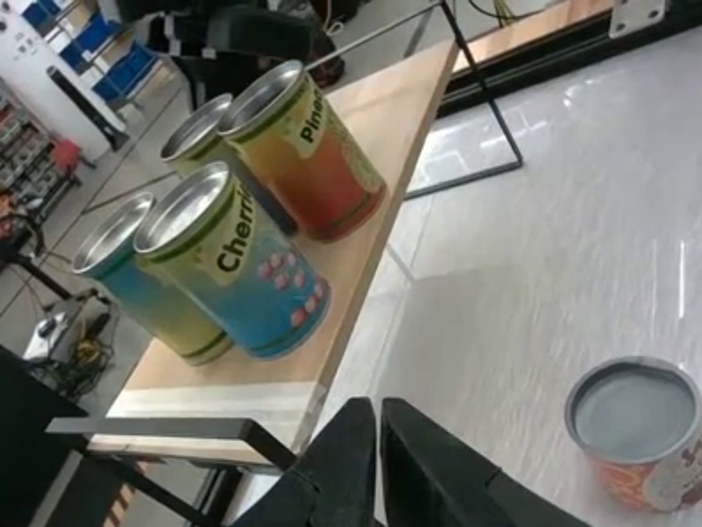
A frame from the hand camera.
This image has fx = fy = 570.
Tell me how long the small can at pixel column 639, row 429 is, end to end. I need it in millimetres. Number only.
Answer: 82
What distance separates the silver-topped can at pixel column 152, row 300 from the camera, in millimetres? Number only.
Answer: 349
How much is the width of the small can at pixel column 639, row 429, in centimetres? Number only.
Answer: 5.8
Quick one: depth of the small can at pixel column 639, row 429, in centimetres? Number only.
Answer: 28.1
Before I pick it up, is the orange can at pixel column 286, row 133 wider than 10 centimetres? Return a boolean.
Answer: False
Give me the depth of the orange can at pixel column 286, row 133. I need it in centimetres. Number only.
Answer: 33.2
